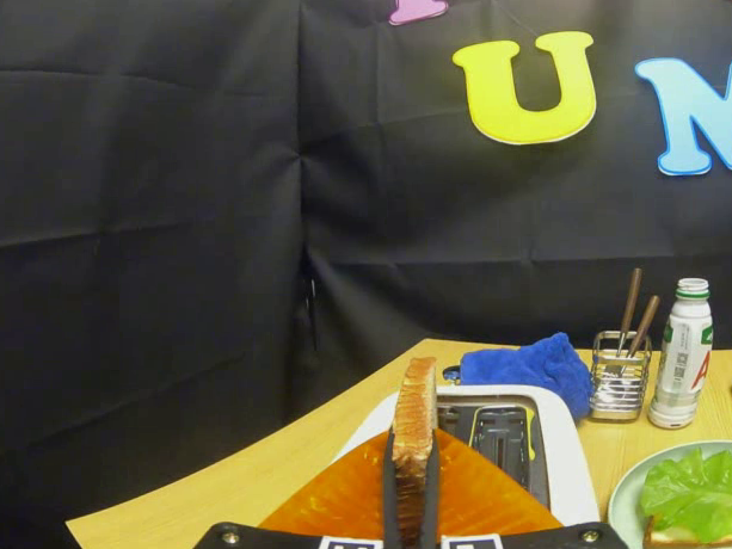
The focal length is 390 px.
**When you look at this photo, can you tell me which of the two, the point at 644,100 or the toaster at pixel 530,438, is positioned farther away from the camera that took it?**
the point at 644,100

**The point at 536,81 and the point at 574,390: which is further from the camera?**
the point at 536,81

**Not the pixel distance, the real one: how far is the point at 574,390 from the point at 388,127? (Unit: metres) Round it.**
0.76 m

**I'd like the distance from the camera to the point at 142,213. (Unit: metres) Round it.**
0.68 m

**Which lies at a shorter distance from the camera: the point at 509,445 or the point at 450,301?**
the point at 509,445

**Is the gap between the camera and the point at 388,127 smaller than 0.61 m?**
no

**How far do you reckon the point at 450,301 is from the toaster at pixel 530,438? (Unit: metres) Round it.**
0.70 m

